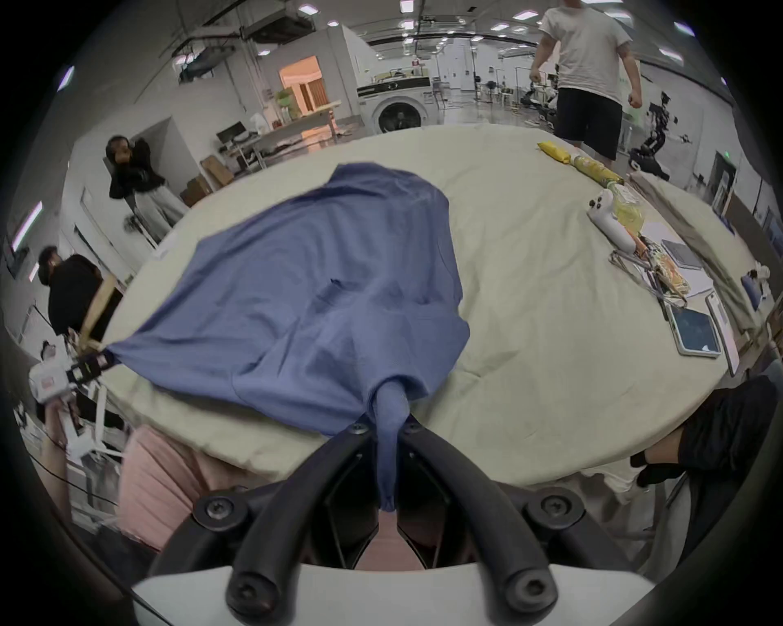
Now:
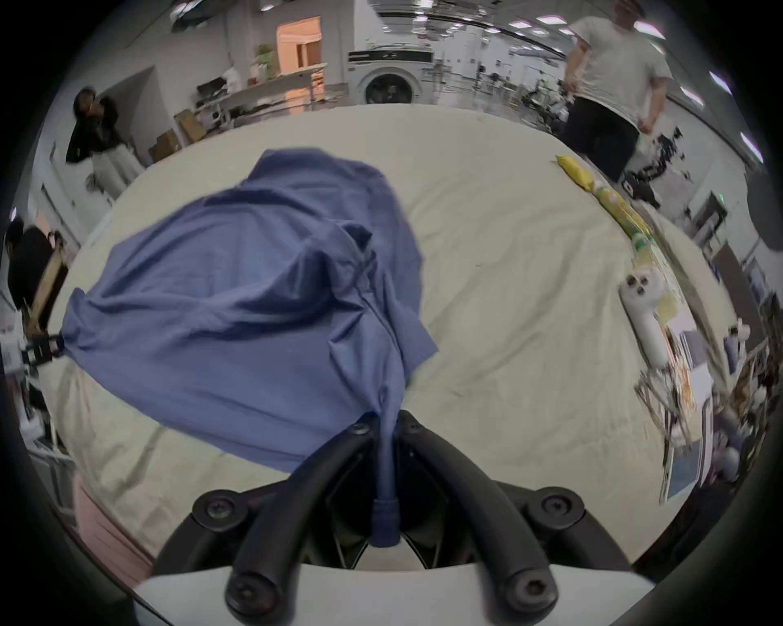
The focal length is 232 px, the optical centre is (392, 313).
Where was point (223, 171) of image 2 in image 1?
[294, 187]
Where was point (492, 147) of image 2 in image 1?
[488, 149]
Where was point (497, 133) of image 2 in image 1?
[492, 138]
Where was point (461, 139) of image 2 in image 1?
[465, 147]
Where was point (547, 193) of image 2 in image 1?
[529, 170]
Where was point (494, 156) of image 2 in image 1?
[489, 154]
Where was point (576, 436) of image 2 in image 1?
[563, 279]
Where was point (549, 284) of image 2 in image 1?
[527, 213]
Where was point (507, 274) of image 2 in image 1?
[499, 211]
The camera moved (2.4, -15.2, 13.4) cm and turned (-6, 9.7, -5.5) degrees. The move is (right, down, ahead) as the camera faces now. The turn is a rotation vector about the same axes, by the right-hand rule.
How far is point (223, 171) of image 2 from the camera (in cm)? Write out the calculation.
In image 1: (294, 187)
Lens distortion: too large to triangulate
Depth ≈ 34.6 cm
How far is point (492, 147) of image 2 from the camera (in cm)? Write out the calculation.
In image 1: (488, 149)
Lens distortion: too large to triangulate
Depth ≈ 37.9 cm
